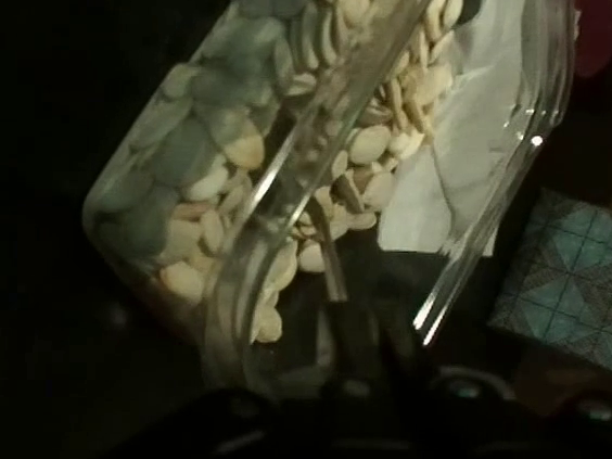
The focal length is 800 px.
Q1. how far between point (494, 275) and point (145, 158)
(in centimeters) Reply in plain English.
A1. Between point (494, 275) and point (145, 158), the distance is 41.5 centimetres.

Q2. what's the real distance point (29, 348) to point (481, 106)
(in centimeters) Reply in plain English.
A2. From point (29, 348) to point (481, 106) it is 27.8 centimetres.

Q3. Point (481, 106) vs point (48, 340): is the first one farther from the camera?
A3. yep

Q4. Point (48, 340) to point (240, 107), how far, in centimeters? Reply in plain English.
A4. Straight-line distance, point (48, 340) to point (240, 107): 7.9 centimetres.

